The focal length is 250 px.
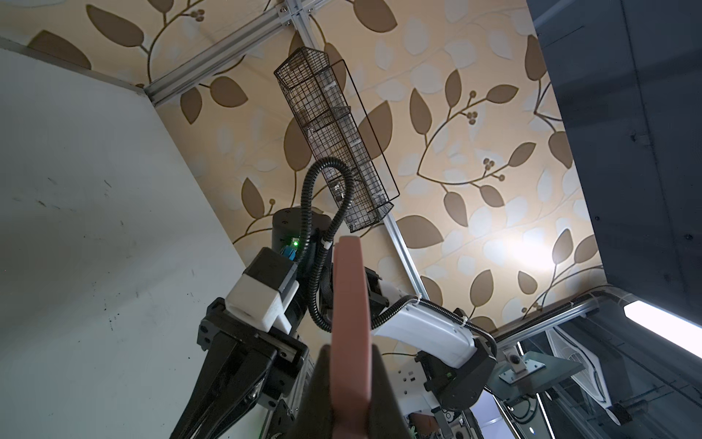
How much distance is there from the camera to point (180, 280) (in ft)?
1.478

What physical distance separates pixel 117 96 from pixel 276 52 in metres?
0.357

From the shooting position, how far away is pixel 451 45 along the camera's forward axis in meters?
0.622

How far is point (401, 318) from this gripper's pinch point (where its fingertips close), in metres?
0.255

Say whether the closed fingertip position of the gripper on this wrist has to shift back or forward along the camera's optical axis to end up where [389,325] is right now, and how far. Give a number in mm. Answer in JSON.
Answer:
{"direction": "forward", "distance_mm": 235}

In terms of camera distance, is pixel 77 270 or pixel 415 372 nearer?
pixel 77 270

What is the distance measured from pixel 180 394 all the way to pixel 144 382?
58 mm

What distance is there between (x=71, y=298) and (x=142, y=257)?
4.36 inches

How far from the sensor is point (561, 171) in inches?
26.55

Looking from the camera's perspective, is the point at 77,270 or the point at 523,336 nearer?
the point at 77,270

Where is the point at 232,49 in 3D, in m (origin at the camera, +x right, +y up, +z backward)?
(-0.292, 0.395, -0.605)

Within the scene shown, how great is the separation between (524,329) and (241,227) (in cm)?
89.4

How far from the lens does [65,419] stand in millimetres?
251

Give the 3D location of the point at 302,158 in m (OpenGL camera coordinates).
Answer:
(-0.134, 0.158, -0.681)

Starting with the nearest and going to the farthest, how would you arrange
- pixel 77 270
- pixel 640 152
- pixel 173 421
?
1. pixel 77 270
2. pixel 173 421
3. pixel 640 152

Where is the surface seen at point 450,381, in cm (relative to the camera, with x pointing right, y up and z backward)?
(15.8, -23.7, -38.5)

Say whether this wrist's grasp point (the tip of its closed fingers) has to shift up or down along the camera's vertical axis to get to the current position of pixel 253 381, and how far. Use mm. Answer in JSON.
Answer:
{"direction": "down", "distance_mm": 69}

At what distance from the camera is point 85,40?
0.427 meters

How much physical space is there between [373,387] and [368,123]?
2.120 feet

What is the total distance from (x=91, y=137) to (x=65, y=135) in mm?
41

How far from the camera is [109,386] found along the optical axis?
294 millimetres

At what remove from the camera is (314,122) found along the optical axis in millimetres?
618

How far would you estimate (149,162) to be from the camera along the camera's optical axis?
0.500 metres

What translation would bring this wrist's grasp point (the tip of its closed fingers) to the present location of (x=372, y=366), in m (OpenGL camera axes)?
(0.008, 0.007, 0.016)

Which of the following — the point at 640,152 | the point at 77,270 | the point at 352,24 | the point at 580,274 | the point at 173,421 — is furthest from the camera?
the point at 640,152

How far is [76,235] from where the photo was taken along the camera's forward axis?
327 mm
